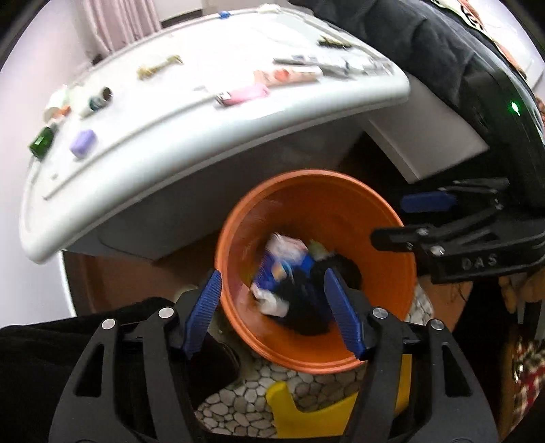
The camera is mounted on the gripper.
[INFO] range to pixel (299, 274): 0.359 metres
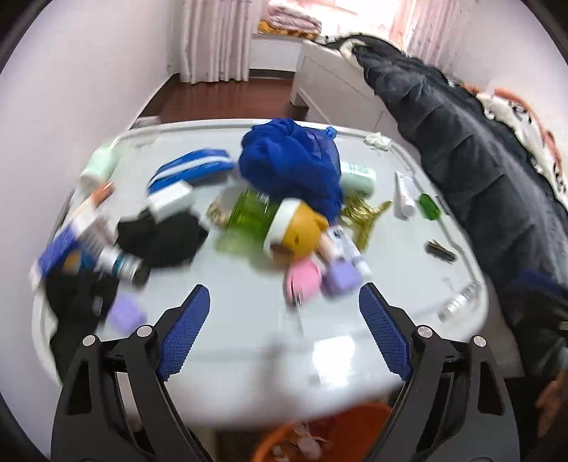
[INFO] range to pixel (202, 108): 1.156 metres
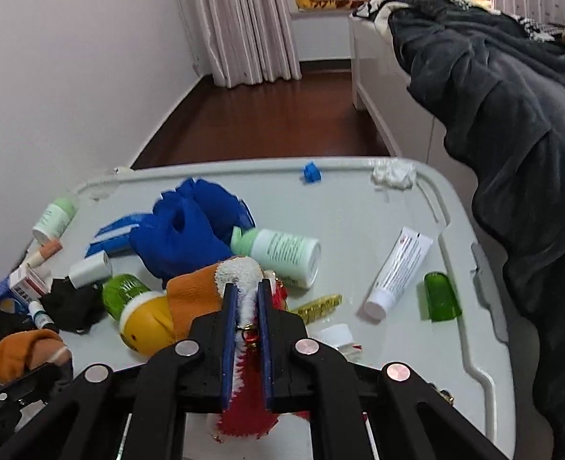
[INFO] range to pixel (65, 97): 0.638 metres
